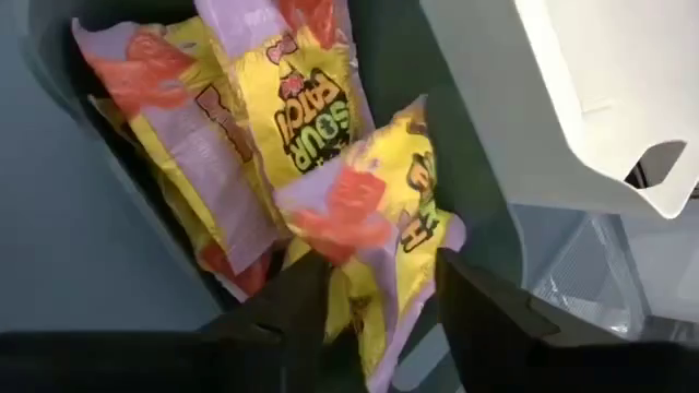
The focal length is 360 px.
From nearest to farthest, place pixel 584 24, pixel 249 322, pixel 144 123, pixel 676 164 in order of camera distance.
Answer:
pixel 249 322
pixel 144 123
pixel 676 164
pixel 584 24

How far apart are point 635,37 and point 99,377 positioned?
30.4 cm

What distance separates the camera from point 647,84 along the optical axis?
0.230 m

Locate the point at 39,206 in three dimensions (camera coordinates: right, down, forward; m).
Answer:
(-0.098, 0.003, 0.109)

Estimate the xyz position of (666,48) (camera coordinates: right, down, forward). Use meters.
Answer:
(0.194, -0.093, 0.217)

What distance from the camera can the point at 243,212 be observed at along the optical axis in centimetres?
10.0

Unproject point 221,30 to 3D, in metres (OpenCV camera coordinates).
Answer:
(-0.033, -0.043, 0.089)

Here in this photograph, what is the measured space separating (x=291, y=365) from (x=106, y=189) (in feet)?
0.317

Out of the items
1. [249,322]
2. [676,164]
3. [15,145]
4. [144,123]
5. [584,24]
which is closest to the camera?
[249,322]

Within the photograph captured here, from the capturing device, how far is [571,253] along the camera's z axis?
0.256 metres

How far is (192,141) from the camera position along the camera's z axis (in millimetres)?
95

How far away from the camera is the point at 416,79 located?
0.128m

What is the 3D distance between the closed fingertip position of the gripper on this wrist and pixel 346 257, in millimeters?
24

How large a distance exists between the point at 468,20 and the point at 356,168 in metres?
0.118

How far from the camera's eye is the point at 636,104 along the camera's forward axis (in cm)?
23.4

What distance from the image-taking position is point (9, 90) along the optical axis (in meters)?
0.107

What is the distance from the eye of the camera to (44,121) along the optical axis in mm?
111

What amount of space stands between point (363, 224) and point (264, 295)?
0.031 meters

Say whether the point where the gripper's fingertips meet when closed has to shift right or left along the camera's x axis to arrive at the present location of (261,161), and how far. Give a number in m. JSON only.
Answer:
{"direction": "left", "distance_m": 0.036}

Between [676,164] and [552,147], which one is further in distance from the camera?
[676,164]

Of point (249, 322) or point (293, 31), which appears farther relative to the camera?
point (293, 31)

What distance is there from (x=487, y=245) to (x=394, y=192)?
0.205 feet

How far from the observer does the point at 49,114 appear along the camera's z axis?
11.2cm

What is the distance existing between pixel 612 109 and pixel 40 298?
12.84 inches

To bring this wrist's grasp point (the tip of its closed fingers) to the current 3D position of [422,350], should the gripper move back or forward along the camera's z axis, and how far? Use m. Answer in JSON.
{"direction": "forward", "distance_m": 0.027}

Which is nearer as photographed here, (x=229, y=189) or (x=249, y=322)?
(x=249, y=322)

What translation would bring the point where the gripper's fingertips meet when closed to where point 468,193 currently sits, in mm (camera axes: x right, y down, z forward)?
(34, -20, 28)
